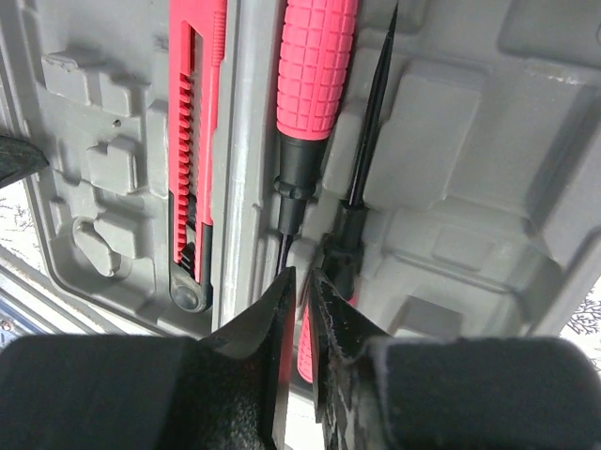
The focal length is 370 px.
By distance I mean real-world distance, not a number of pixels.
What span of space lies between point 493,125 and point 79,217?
223 mm

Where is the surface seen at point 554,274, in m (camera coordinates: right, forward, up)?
(0.086, 0.125, -0.015)

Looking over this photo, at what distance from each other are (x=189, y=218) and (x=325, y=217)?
0.069 meters

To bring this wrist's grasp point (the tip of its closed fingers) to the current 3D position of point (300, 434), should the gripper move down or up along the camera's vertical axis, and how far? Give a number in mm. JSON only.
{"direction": "down", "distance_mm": 114}

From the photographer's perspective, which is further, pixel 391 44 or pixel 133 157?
pixel 133 157

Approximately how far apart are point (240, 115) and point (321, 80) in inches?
1.30

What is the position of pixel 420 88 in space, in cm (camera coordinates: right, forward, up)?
(3.8, 11.9, 4.6)

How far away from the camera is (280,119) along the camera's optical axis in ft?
0.430

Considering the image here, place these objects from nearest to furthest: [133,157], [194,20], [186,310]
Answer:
[194,20] < [133,157] < [186,310]

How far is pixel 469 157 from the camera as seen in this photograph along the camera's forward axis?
0.128 m

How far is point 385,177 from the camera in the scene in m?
0.134

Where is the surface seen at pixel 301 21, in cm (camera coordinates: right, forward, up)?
(-0.1, 11.0, 6.3)

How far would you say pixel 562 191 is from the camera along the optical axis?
0.112 metres

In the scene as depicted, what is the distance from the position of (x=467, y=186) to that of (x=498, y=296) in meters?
0.045

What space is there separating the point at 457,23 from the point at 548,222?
6.9 cm

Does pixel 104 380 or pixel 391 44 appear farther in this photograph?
pixel 391 44

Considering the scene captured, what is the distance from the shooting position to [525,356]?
0.032 m

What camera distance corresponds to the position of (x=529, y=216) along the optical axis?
126 mm

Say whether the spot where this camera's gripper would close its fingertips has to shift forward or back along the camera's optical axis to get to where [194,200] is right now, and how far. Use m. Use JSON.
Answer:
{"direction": "forward", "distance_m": 0.023}

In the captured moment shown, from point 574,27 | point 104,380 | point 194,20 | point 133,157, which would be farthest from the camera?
point 133,157

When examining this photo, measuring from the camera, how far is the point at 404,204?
0.451ft

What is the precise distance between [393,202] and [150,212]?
0.126 metres

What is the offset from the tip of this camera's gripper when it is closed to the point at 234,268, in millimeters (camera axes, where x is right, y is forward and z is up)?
(-31, 17, 1)

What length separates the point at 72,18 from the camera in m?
0.162

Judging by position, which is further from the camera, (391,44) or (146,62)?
(146,62)

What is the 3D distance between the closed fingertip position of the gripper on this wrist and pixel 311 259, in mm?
9

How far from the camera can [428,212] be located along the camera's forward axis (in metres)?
0.139
